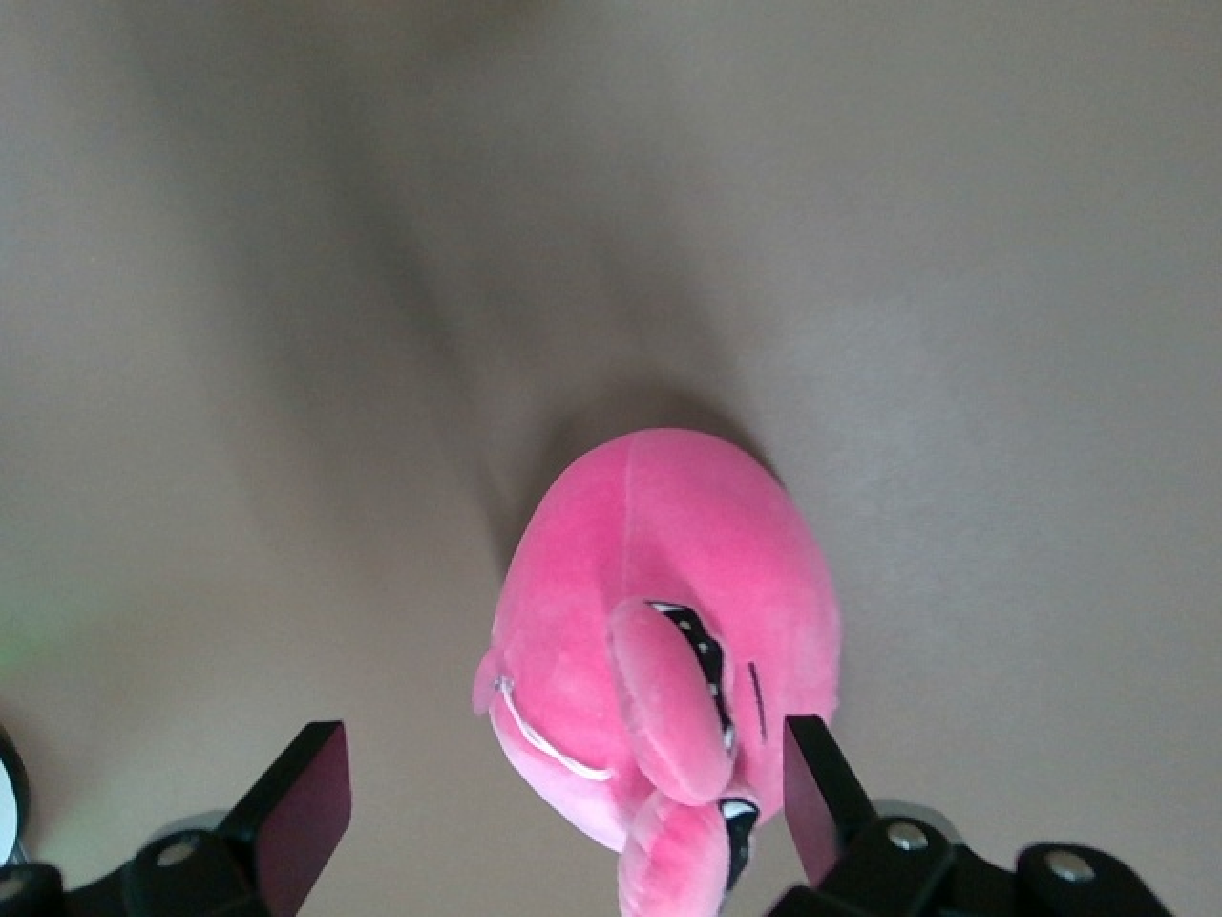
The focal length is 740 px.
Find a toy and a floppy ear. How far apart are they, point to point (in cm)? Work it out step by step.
Toy: pixel (669, 621), depth ≈ 23.0 cm
Floppy ear: pixel (669, 711), depth ≈ 21.1 cm
Offset in the image plane ≈ 2.2 cm
Depth offset = 23.0 - 21.1 = 1.9 cm
Total distance = sqrt(offset in the image plane^2 + depth offset^2) = sqrt(2.2^2 + 1.9^2) = 2.9 cm
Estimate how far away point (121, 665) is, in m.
0.48
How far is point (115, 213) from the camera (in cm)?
42.8
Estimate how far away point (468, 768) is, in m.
0.44
